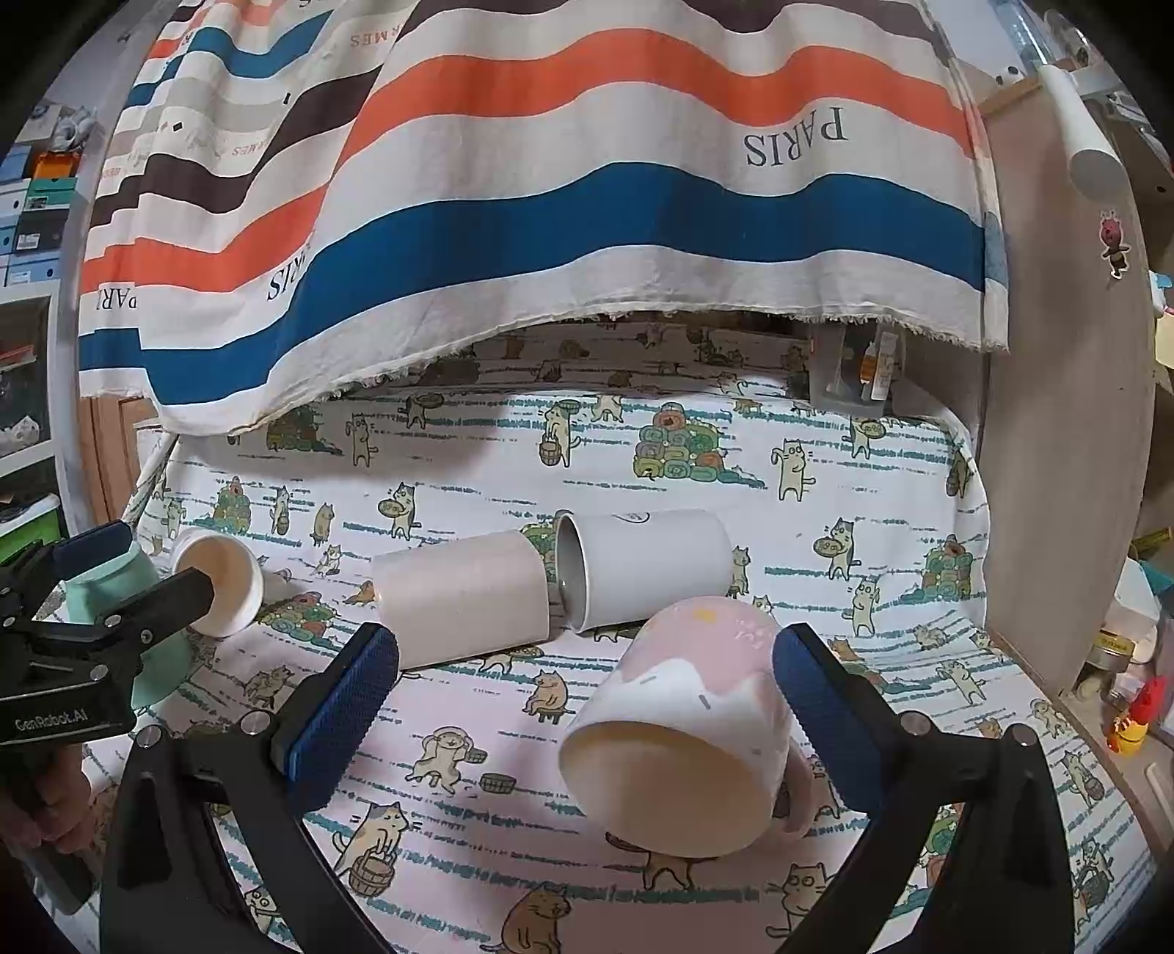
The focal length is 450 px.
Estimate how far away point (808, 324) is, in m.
0.341
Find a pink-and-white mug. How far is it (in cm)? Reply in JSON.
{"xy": [676, 727], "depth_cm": 11.8}
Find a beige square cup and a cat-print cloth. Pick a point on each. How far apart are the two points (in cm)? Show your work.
Beige square cup: at (463, 595), depth: about 24.5 cm
Cat-print cloth: at (514, 830), depth: about 15.1 cm
Difference in the image plane: about 9.4 cm
Depth difference = 24.5 - 15.1 = 9.4 cm
Straight-line distance = sqrt(difference in the image plane^2 + depth difference^2) = sqrt(9.4^2 + 9.4^2) = 13.3 cm
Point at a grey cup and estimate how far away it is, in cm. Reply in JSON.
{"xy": [646, 573], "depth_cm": 28.0}
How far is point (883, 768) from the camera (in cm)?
5.3
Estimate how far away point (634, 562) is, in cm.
27.8
